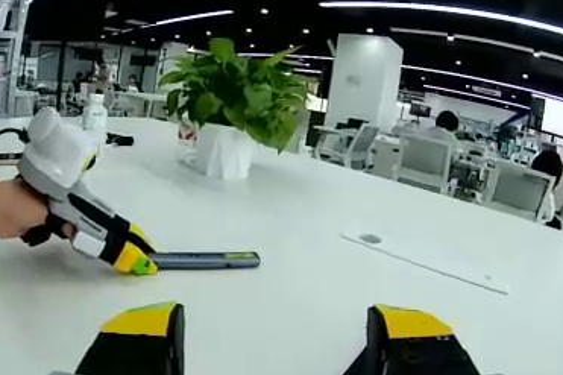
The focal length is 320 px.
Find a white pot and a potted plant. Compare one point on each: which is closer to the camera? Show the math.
White pot: at (226, 149), depth ≈ 73.0 cm
Potted plant: at (243, 100), depth ≈ 65.5 cm
Compare the depths: 65.5 < 73.0
Closer to the camera: potted plant
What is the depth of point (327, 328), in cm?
27.3
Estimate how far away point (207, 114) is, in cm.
63.4
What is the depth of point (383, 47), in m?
4.382
